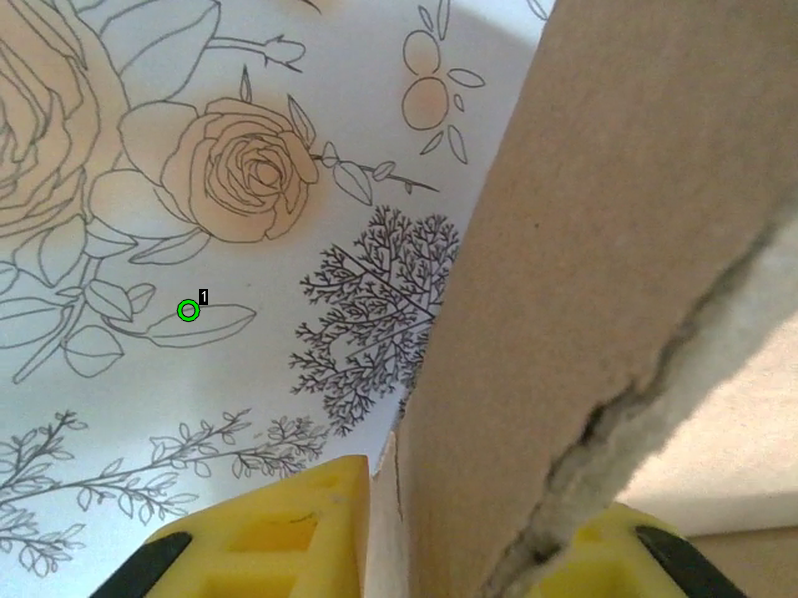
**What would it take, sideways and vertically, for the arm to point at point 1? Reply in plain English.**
Centering the claw on point 1 means moving it 43 millimetres left and 29 millimetres up.

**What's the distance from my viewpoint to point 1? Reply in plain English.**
The camera is separated from point 1 by 93 millimetres.

